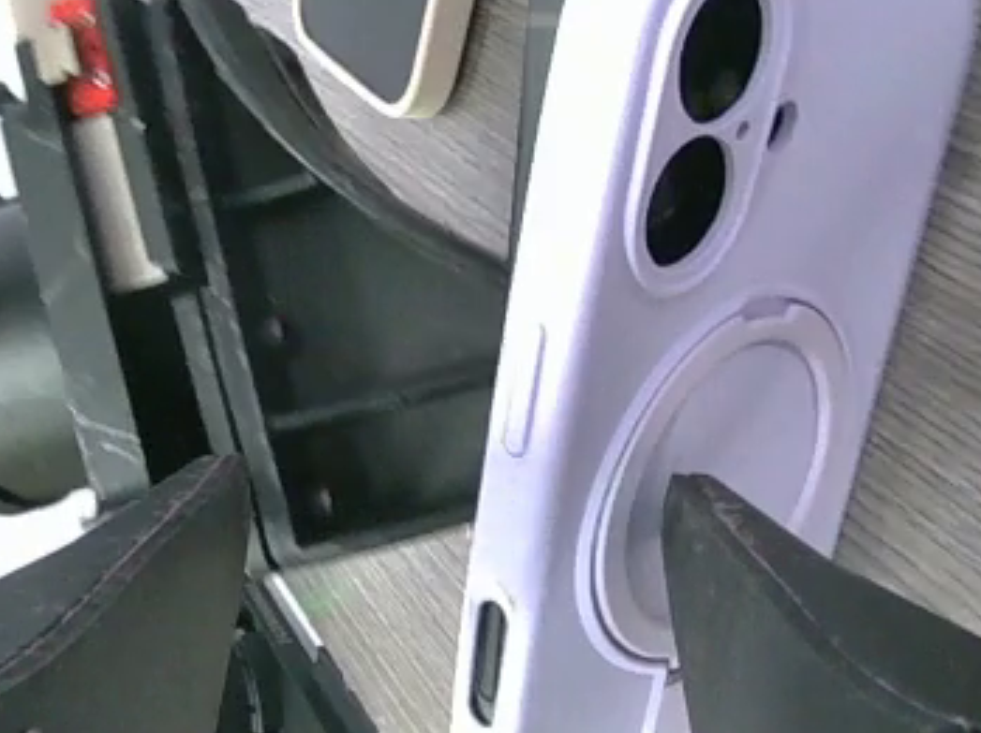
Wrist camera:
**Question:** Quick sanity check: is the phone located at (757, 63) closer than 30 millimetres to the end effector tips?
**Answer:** no

